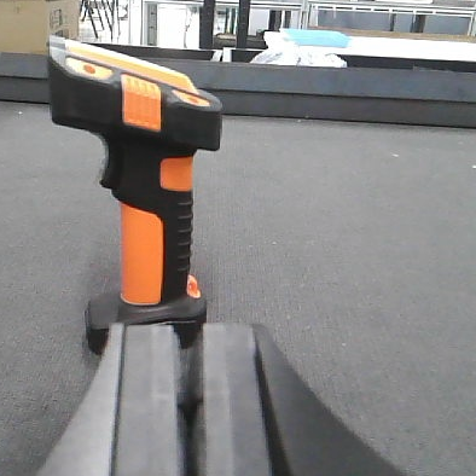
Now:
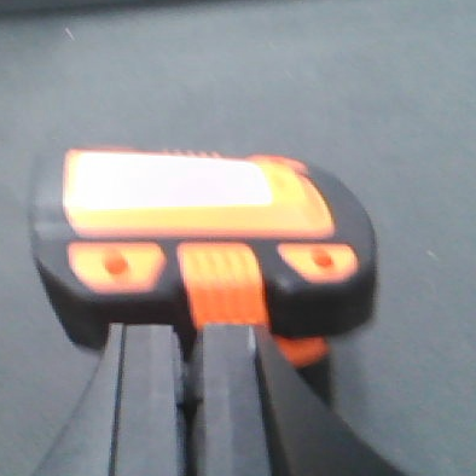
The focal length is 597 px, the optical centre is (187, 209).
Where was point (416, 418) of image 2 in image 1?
[247, 308]
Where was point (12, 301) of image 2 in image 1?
out of view
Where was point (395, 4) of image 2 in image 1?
[276, 129]
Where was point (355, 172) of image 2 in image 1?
[231, 203]
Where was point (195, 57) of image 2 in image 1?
hidden
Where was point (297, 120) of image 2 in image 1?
[194, 175]
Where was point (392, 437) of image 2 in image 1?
[230, 315]
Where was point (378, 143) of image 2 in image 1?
[250, 191]
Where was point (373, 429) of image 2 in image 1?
[218, 311]
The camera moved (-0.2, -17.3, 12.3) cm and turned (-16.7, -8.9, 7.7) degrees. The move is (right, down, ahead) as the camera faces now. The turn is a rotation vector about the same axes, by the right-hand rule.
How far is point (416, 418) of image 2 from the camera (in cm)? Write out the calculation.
Match in image 1: (247, 308)
Lens distortion: small
Without the rotation = (247, 308) rotated by (16.7, 8.9, -7.7) degrees = (344, 118)
Disparity in y = 118 - 418 = -300 px
Pixels from centre = 118 - 209 = -91 px
Depth = (focal length * move down - pixels from centre * move ahead) / disparity = (597 * (-17.3) - (-91) * 12.3) / (-300) = (-10328.1 - (-1119.3)) / (-300) = -9208.8 / (-300) = 30.7 cm
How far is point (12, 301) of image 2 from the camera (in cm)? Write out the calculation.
Match in image 1: out of view, so can't triangulate
Depth by eye ≈ 42.1 cm
